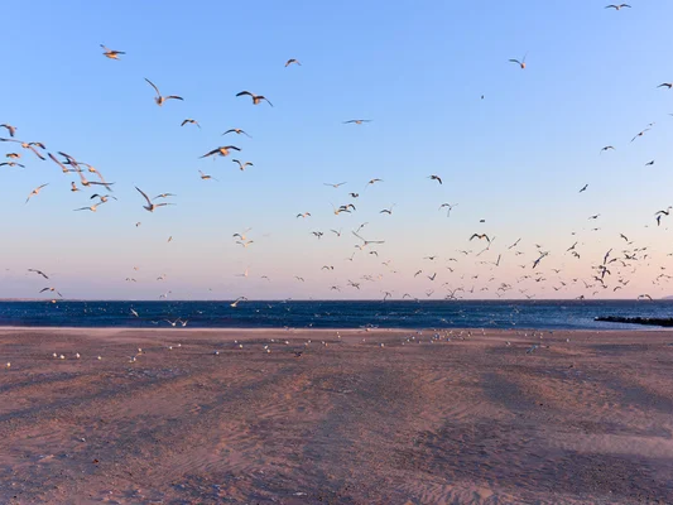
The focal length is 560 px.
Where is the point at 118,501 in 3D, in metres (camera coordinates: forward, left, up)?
(8.97, 3.48, -3.98)

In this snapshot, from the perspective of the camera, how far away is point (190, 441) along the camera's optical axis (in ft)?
40.6

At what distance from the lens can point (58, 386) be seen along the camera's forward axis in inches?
719

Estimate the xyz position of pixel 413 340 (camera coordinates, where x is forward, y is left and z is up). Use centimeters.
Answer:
(3704, -508, -581)

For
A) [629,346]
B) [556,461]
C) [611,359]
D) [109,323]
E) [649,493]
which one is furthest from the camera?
[109,323]

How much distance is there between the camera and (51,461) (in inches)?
428

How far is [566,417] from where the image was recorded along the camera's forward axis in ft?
48.6

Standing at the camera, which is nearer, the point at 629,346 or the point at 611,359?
the point at 611,359

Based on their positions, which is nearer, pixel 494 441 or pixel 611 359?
pixel 494 441

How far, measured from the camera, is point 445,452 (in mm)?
11709

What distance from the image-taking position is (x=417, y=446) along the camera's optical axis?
40.0ft

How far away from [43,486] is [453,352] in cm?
2242

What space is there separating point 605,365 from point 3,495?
2298 centimetres

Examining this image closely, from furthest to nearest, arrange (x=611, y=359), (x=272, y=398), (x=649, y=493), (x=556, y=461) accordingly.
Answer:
(x=611, y=359)
(x=272, y=398)
(x=556, y=461)
(x=649, y=493)

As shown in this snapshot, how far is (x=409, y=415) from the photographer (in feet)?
48.6

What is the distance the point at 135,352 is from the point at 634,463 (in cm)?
2351

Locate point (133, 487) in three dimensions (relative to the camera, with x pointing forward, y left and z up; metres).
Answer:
(9.56, 3.46, -4.01)

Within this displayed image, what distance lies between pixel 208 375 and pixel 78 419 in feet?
23.2

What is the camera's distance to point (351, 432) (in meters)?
13.2

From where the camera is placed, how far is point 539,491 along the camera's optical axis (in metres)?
9.53

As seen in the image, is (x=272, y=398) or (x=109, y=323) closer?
(x=272, y=398)

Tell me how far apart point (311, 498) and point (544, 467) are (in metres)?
4.68

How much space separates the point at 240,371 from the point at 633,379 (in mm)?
14667
